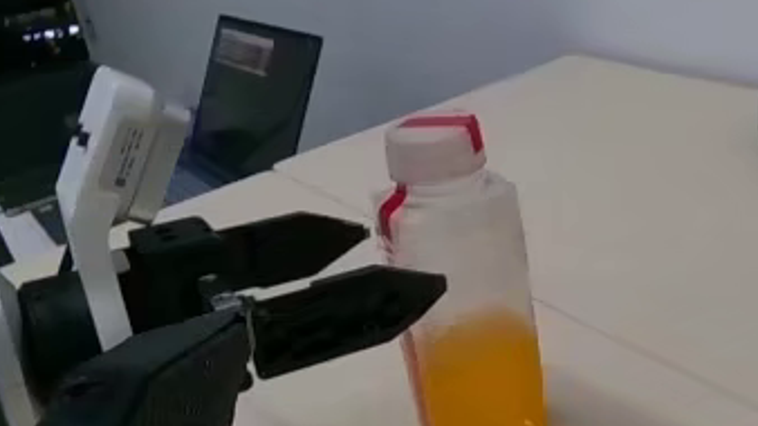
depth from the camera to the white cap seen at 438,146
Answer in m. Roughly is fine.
Maybe 0.33 m.
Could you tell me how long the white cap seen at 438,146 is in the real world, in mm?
37 mm or so.
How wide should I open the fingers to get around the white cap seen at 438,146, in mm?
It measures about 25 mm.
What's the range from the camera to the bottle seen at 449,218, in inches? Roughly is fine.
Somewhere near 13 in.
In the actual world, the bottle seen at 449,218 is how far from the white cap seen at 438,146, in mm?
They're about 27 mm apart.
